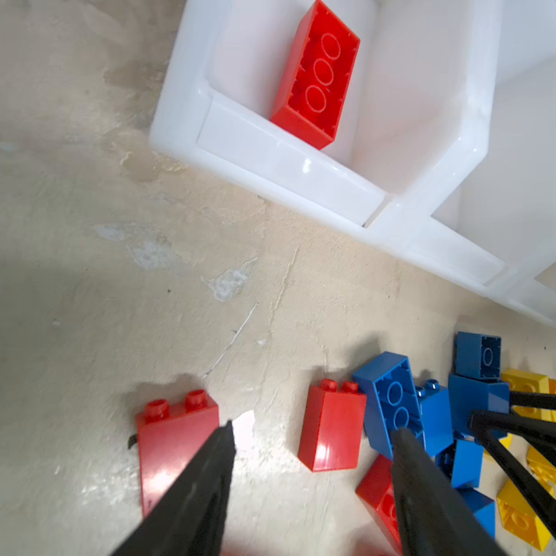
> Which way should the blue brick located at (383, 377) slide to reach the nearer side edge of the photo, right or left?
right
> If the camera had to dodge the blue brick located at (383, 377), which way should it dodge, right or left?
left
